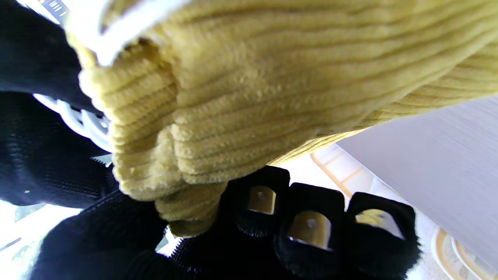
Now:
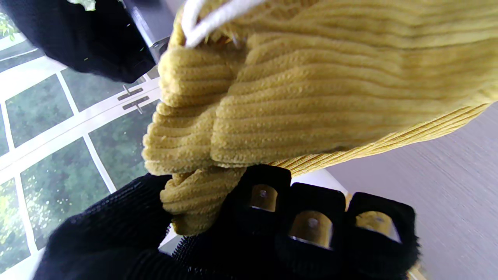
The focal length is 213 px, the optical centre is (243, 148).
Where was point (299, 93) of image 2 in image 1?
moved
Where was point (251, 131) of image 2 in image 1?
moved
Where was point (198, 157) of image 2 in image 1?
moved
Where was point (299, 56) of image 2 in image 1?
moved
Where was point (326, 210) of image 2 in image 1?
on the gripper
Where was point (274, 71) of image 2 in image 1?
moved
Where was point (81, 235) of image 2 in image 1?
on the gripper
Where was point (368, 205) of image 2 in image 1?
on the gripper
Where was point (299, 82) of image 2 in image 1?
moved
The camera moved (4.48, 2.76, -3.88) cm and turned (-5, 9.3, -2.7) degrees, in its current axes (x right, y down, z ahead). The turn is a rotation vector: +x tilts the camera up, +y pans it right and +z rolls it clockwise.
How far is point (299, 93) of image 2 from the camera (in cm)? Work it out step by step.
Same point in image 1: it moved, so can't triangulate
Depth by eye ≈ 8.0 cm
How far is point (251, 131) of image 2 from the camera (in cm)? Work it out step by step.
Same point in image 1: it moved, so can't triangulate
Depth by eye ≈ 8.1 cm
